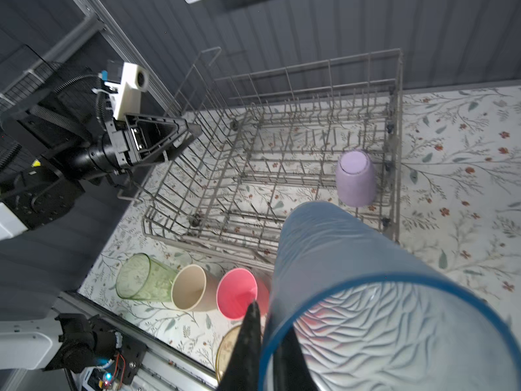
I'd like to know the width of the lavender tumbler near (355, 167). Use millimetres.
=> I'd estimate 66 millimetres.
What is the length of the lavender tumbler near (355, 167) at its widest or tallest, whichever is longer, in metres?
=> Approximately 0.109 metres.
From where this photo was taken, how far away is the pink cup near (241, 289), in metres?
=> Somewhere near 0.450 metres.
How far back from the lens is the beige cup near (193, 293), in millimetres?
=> About 463 millimetres from the camera.
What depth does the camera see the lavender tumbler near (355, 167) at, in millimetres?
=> Looks like 373 millimetres.
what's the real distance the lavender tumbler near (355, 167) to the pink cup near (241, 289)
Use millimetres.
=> About 312 millimetres.
